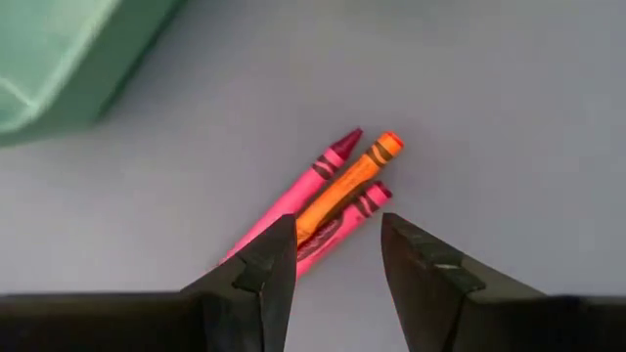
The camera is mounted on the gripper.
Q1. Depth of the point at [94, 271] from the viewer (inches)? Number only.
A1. 5.7

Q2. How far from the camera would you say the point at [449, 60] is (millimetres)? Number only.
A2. 117

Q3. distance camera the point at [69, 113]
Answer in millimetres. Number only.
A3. 107

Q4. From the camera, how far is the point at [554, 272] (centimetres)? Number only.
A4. 12.2

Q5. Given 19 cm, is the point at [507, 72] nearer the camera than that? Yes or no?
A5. yes

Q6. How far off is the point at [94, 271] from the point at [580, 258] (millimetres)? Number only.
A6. 203

